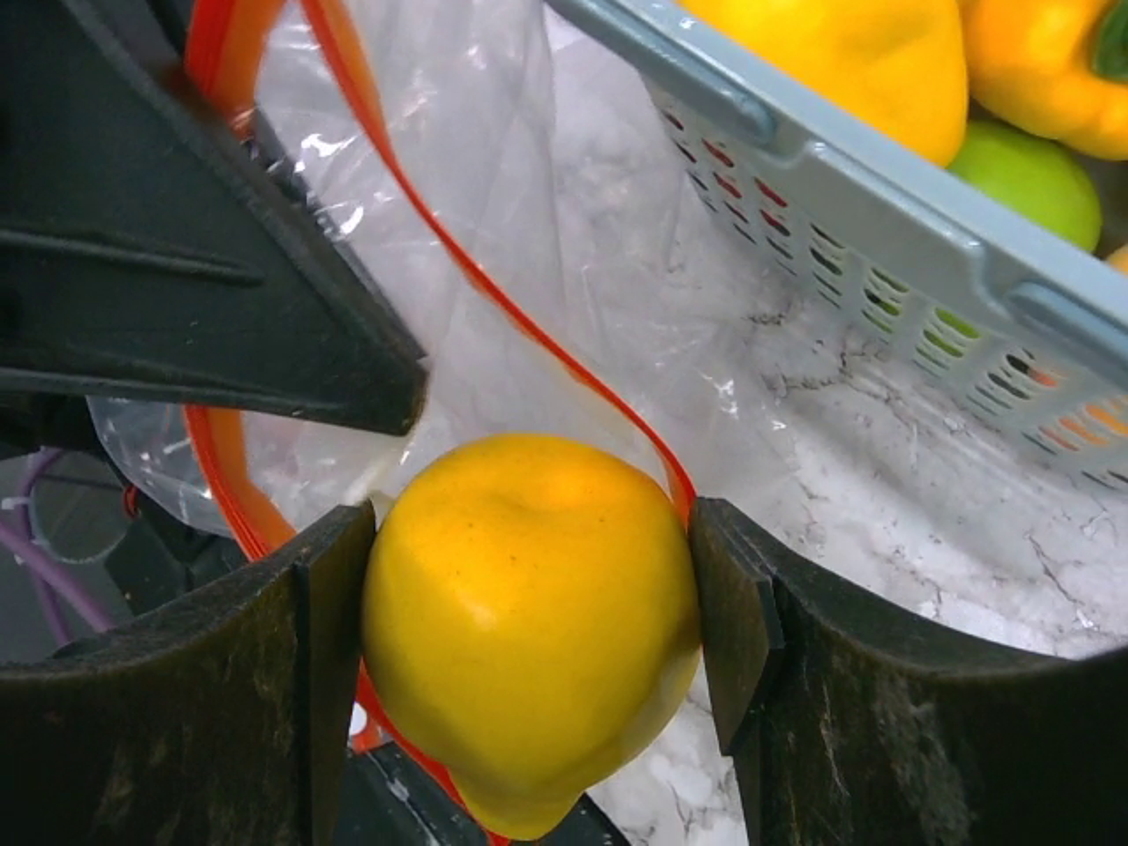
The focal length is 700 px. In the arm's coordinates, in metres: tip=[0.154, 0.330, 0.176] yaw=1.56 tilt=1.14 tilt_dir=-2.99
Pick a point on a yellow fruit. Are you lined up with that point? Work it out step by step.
Yellow fruit: at (531, 594)
Going straight down, the gripper lands at: (535, 511)
Offset right in the picture: about 0.011 m
Offset up in the picture: about -0.018 m
Picture right, in the arm's axes = (cos(yaw), sin(yaw)) = (cos(1.56), sin(1.56)) = (0.011, 1.000)
Picture up, in the arm's axes = (-sin(yaw), cos(yaw)) = (-1.000, 0.011)
Move = offset right * picture right + offset up * picture up = 0.011 * (0.011, 1.000) + (-0.018) * (-1.000, 0.011) = (0.018, 0.011) m
Target = tip + move = (0.154, 0.330) + (0.018, 0.011) = (0.172, 0.341) m
Distance to move = sqrt(0.018^2 + 0.011^2) = 0.021 m
Lined up (within 0.02 m)? 0.021 >= 0.02, so no
